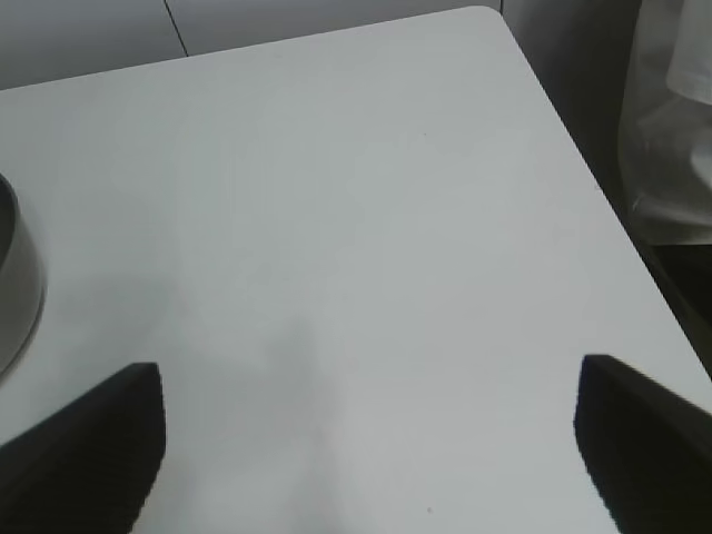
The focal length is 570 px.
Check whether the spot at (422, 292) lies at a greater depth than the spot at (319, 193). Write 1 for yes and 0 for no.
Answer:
0
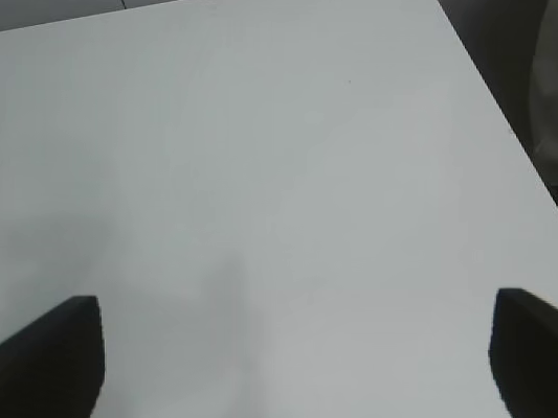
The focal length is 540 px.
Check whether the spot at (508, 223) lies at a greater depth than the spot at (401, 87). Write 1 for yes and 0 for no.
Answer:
0
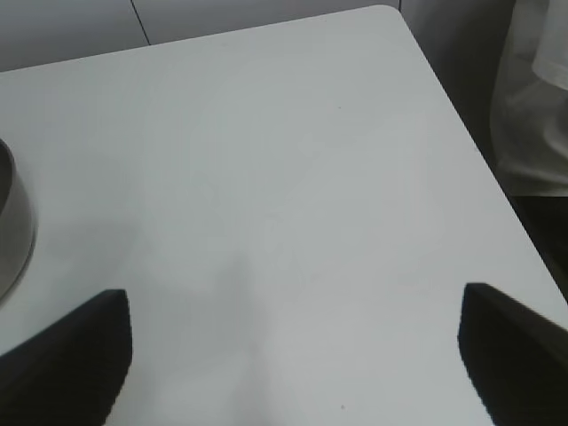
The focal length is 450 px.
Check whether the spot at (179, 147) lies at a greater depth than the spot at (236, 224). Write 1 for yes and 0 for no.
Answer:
1
